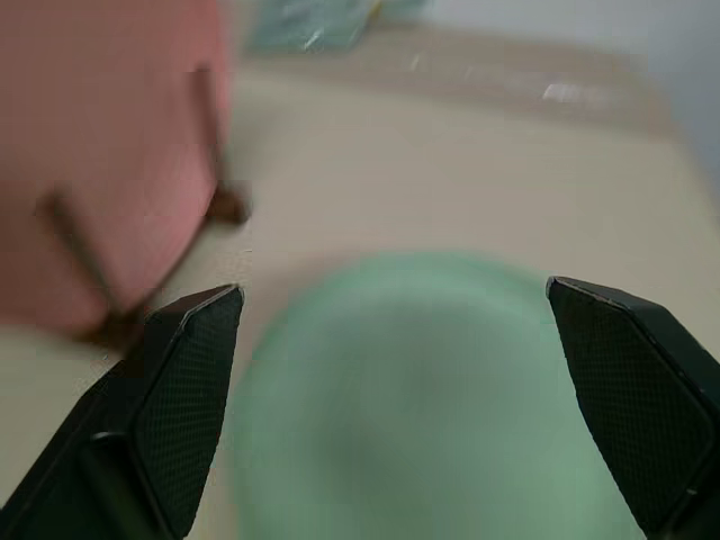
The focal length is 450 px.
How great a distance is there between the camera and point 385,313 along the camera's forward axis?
0.794 feet

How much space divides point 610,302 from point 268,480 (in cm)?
15.8

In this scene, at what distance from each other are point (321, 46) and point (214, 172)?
0.264 metres

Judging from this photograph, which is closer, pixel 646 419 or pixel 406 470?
pixel 646 419

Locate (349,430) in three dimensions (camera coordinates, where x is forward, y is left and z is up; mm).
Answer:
(201, 1, -73)

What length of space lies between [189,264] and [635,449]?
0.777 feet

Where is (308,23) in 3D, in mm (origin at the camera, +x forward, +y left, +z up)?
(462, 45, 261)

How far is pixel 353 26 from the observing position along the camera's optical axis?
46.1cm

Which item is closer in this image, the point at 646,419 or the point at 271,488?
the point at 646,419

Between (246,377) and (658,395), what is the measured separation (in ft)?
0.593

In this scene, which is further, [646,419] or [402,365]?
[402,365]

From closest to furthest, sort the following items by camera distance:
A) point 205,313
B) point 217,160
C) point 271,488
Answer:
1. point 205,313
2. point 271,488
3. point 217,160

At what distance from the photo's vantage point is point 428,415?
0.675ft

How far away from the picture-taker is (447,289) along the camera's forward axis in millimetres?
249

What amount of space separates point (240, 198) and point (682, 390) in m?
0.262

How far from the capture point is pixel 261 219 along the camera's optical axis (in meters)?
0.287

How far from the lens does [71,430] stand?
5.7 centimetres

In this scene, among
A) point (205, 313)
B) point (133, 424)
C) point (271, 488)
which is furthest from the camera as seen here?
point (271, 488)

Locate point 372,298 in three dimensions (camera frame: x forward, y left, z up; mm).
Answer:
(248, -12, -16)

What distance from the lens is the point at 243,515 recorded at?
0.176 m

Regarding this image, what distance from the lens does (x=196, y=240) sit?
0.890 feet

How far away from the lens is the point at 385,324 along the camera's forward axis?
23.7 cm
